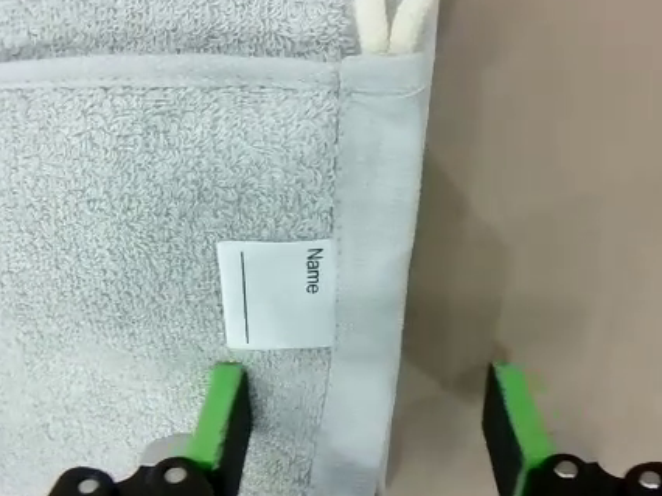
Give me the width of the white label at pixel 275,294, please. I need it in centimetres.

Approximately 2.7 centimetres.

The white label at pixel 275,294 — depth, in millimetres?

It's 134 millimetres away.

